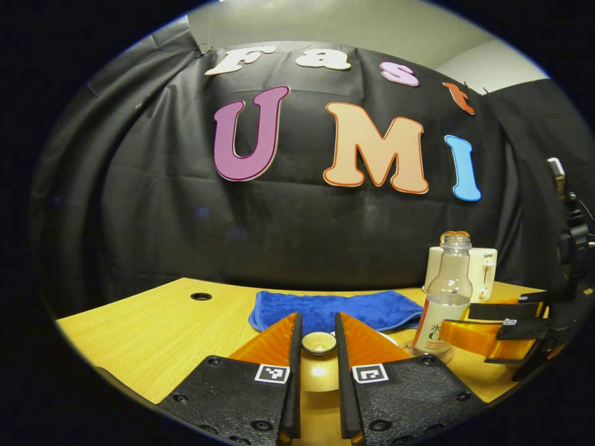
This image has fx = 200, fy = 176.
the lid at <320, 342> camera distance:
11.9 centimeters.
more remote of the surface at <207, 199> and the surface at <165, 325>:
The surface at <207, 199>.
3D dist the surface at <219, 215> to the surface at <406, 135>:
65.1 centimeters.
